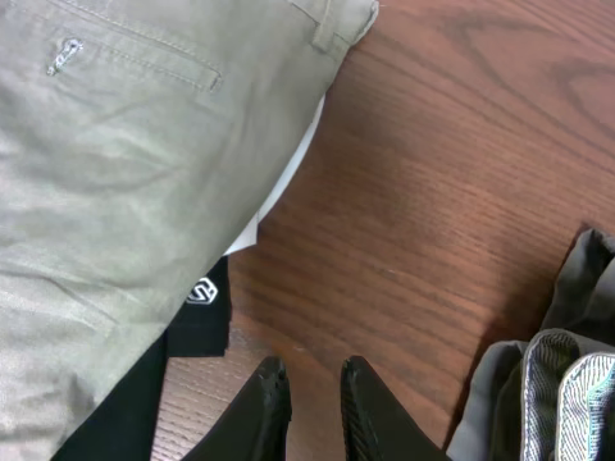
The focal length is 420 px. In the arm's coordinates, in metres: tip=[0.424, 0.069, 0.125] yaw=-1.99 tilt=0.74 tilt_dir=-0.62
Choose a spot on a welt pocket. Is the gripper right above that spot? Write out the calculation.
Welt pocket: pixel (114, 45)
Spot straight below the gripper: (267, 358)
Offset right in the picture ~ -0.086 m
Offset up in the picture ~ 0.150 m
Picture right, in the arm's axes = (cos(yaw), sin(yaw)) = (cos(-1.99), sin(-1.99)) = (-0.407, -0.913)
Picture up, in the arm's axes = (-sin(yaw), cos(yaw)) = (0.913, -0.407)
Move = offset right * picture right + offset up * picture up = -0.086 * (-0.407, -0.913) + 0.150 * (0.913, -0.407) = (0.172, 0.017) m
Target = tip + move = (0.424, 0.069) + (0.172, 0.017) = (0.596, 0.086) m
Distance to move = sqrt(0.172**2 + 0.017**2) = 0.173 m
Lined up (within 0.02 m)? 0.173 >= 0.02, so no
